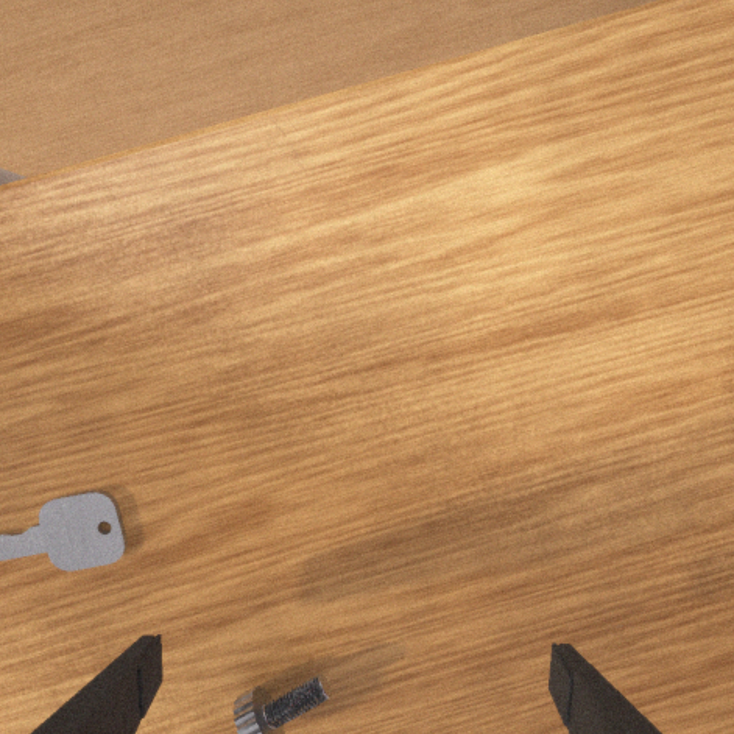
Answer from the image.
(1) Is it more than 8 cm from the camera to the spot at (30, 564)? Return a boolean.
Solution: true
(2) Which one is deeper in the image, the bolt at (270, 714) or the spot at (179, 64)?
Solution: the spot at (179, 64)
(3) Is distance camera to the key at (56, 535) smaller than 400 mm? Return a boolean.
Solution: true
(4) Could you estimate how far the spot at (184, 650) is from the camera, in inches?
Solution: approximately 7.6 in
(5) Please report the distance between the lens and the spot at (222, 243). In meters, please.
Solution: approximately 0.180 m
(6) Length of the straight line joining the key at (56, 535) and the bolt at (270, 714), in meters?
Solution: approximately 0.082 m
